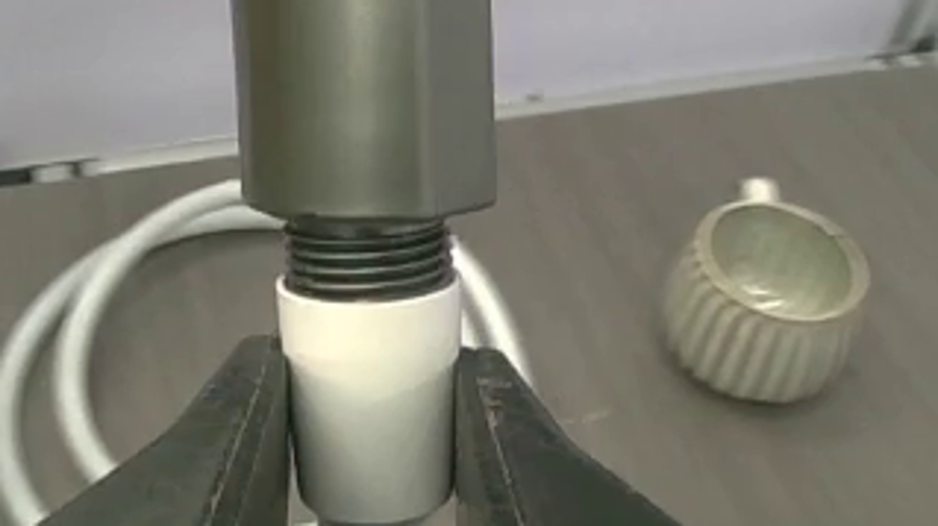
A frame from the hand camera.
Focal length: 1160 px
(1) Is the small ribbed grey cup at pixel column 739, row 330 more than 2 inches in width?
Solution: yes
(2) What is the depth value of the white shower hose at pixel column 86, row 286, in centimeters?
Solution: Approximately 63.4 centimeters.
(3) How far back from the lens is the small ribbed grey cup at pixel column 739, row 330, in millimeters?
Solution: Somewhere near 569 millimeters.
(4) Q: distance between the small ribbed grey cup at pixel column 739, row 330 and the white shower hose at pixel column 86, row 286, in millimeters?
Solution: About 347 millimeters apart.
